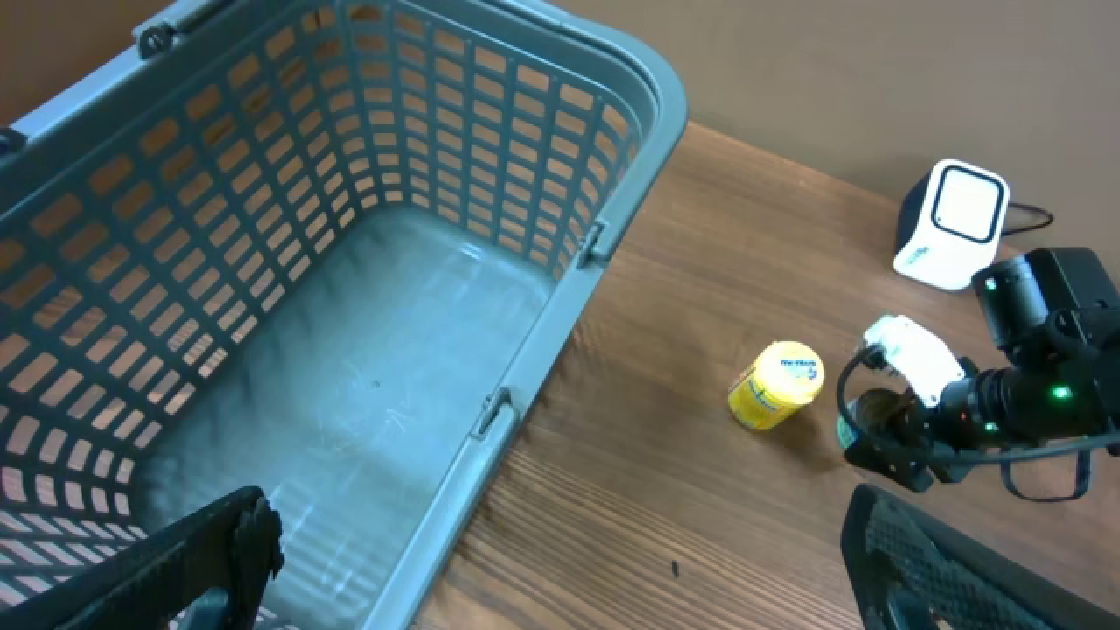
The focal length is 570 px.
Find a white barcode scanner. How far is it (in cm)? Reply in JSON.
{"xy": [954, 207], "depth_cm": 63.1}
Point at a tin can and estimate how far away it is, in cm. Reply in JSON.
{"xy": [779, 384], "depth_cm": 47.8}
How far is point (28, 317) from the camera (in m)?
0.32
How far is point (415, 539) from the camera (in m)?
0.21
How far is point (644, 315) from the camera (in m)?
0.60
